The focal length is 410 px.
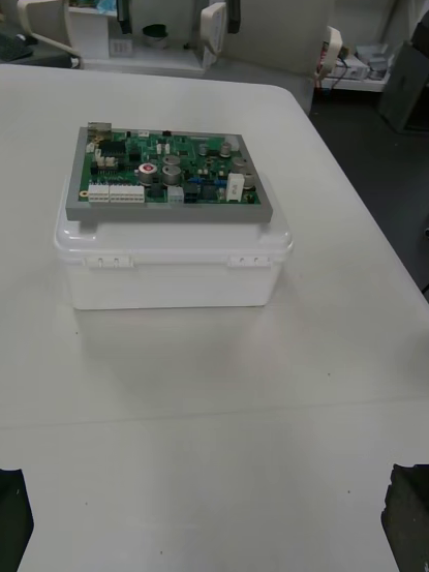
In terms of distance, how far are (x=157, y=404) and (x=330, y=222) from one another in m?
0.43

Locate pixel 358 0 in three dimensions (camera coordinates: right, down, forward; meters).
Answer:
(0.974, -1.936, 2.763)

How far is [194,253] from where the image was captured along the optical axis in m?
0.41

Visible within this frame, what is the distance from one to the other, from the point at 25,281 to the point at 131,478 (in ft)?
0.91

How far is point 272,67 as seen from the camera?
5.994 feet

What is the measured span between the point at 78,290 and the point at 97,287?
22 mm

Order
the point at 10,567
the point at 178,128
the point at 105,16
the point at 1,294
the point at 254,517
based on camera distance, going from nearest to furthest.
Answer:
the point at 10,567 < the point at 254,517 < the point at 1,294 < the point at 178,128 < the point at 105,16

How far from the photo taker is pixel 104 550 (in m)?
0.31

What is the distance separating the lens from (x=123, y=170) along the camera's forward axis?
0.42 m

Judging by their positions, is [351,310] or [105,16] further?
[105,16]

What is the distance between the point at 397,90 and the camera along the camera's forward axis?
8.635ft

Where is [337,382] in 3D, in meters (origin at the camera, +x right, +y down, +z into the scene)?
(0.137, 0.108, 0.448)

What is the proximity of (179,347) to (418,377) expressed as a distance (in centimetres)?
28.0

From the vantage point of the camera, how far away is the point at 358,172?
2.27 metres

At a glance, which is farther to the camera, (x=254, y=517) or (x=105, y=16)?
(x=105, y=16)

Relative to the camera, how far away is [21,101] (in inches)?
33.14

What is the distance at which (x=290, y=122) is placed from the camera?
95.1 cm

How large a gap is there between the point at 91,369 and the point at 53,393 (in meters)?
0.04

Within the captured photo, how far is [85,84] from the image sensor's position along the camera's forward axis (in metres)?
0.94

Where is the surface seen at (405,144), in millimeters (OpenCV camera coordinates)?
(1238, -918, 2622)

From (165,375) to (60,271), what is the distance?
20.3 cm

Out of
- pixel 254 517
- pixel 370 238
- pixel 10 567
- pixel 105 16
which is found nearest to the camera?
pixel 10 567

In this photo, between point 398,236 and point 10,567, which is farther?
point 398,236
